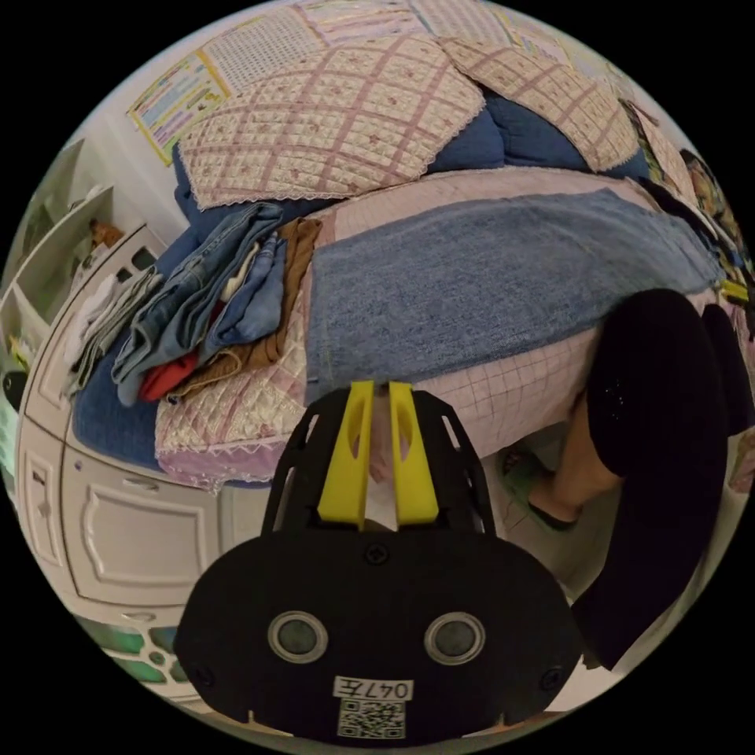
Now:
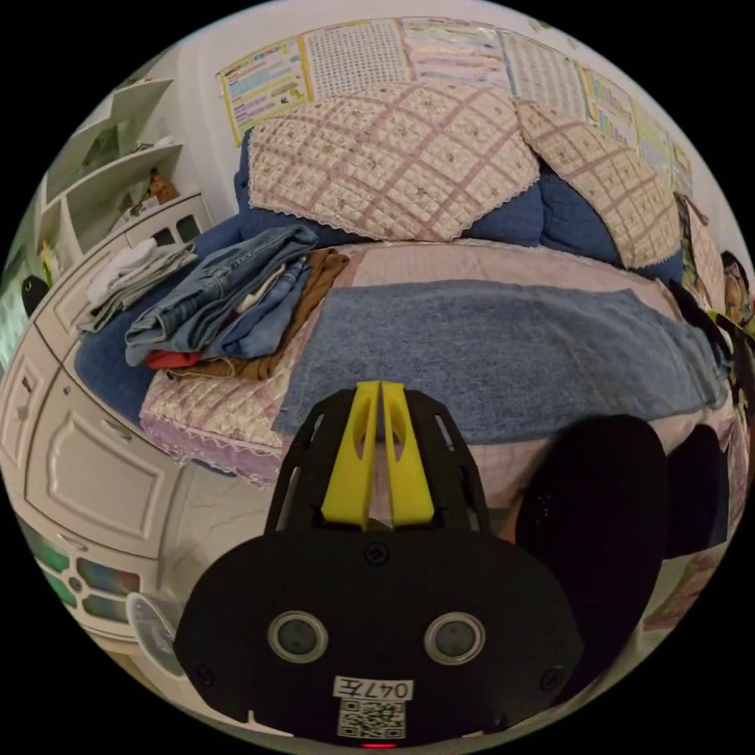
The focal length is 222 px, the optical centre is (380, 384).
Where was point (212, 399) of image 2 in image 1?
[226, 405]
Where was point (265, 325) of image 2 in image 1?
[258, 302]
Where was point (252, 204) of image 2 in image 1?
[202, 208]
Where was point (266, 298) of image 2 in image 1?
[249, 277]
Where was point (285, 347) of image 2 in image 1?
[287, 321]
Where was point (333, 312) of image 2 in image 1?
[327, 268]
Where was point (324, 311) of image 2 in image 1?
[317, 270]
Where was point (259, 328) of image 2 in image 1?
[253, 307]
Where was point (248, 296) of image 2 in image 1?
[230, 280]
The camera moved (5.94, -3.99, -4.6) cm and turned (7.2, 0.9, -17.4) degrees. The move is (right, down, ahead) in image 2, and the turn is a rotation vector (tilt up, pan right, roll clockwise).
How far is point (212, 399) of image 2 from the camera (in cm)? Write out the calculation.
In image 1: (226, 405)
Lens distortion: too large to triangulate
Depth by eye ≈ 40.5 cm
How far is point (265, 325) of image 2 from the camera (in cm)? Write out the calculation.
In image 1: (258, 302)
Lens distortion: too large to triangulate
Depth by eye ≈ 39.9 cm
